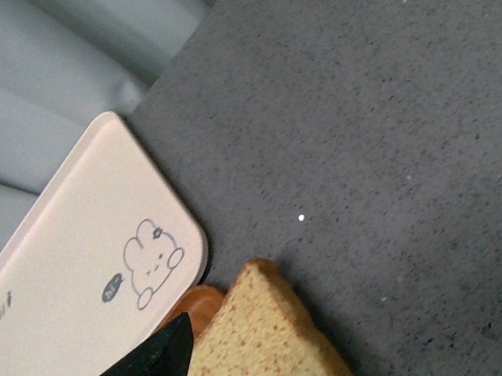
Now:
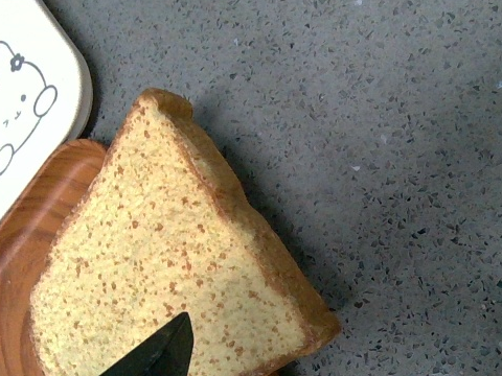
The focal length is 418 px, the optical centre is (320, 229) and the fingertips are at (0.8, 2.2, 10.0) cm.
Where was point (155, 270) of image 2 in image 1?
[256, 374]
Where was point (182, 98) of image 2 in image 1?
[271, 260]
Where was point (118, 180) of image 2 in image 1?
[232, 314]
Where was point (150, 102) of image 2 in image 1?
[253, 266]
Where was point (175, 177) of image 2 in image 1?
[269, 312]
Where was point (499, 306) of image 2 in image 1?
out of view
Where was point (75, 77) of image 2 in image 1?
[197, 243]
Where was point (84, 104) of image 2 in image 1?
[202, 261]
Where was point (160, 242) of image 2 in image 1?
[260, 355]
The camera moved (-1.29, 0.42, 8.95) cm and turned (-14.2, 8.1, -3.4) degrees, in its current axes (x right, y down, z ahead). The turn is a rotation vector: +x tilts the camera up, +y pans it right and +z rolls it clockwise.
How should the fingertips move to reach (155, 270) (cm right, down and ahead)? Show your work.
In image 1: (256, 374)
Lens distortion: small
Without the rotation = (256, 374) rotated by (14.2, -8.1, 3.4) degrees = (193, 262)
Disparity in x = 193 - 155 = 38 px
Pixels from centre = 193 - 320 = -127 px
Depth = (focal length * move right - pixels from centre * move ahead) / disparity = (418 * (-1.29) - (-127) * 8.95) / 38 = (-539.22 - (-1136.65)) / 38 = 597.43 / 38 = 15.7 cm
Right of the camera = (x - centre x) * depth / focal length = (155 - 320) * 15.7 / 418 = -6.2 cm
Down from the camera = (y - centre y) * depth / focal length = (270 - 229) * 15.7 / 418 = 1.5 cm
From the fingertips = (right, down, depth) - fingertips = (-6.2, 1.5, 15.7) - (0.8, 2.2, 10.0) = (-7.0, -0.7, 5.7) cm
Between the fingers? no
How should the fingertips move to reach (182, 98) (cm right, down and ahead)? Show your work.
In image 1: (271, 260)
Lens distortion: small
Without the rotation = (271, 260) rotated by (14.2, -8.1, 3.4) degrees = (210, 150)
Disparity in y = 150 - 98 = 52 px
Pixels from centre = 150 - 229 = -79 px
Depth = (focal length * move down - pixels from centre * move ahead) / disparity = (418 * 0.42 - (-79) * 8.95) / 52 = (175.56 - (-707.05)) / 52 = 882.61 / 52 = 17.0 cm
Right of the camera = (x - centre x) * depth / focal length = (182 - 320) * 17.0 / 418 = -5.6 cm
Down from the camera = (y - centre y) * depth / focal length = (98 - 229) * 17.0 / 418 = -5.3 cm
From the fingertips = (right, down, depth) - fingertips = (-5.6, -5.3, 17.0) - (0.8, 2.2, 10.0) = (-6.4, -7.5, 7.0) cm
Between the fingers? no
